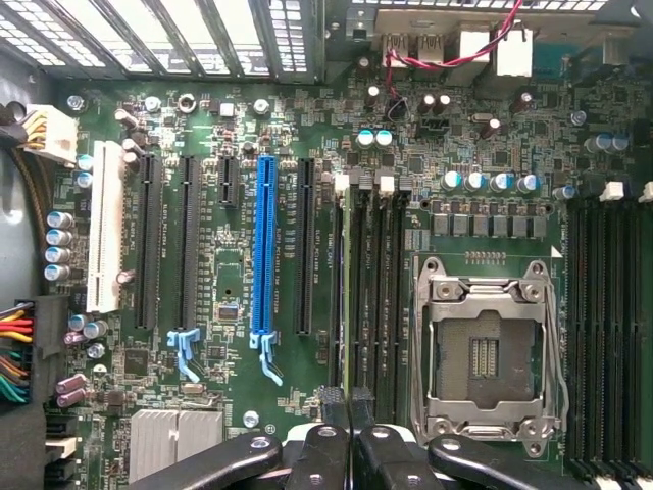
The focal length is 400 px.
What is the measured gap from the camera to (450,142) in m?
0.215

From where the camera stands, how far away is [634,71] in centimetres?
21.7

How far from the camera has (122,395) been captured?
0.686 ft

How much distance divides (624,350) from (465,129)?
14.5 centimetres

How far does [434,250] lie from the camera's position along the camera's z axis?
8.37 inches

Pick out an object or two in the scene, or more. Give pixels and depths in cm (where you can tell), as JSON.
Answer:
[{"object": "bare CPU socket", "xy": [489, 352], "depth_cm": 20.9}, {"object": "ram", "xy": [347, 287]}]

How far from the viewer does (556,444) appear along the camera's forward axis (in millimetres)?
209

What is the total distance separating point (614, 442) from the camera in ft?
0.682

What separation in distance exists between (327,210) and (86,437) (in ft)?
0.570

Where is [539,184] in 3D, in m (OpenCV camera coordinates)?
(0.111, -0.034, 0.208)

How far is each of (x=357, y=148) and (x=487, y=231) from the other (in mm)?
81

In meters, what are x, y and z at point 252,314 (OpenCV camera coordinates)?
(-0.037, 0.033, 0.204)

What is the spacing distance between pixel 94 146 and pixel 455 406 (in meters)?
0.234

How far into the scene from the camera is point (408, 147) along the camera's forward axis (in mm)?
215

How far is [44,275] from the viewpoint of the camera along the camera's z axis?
0.212 metres
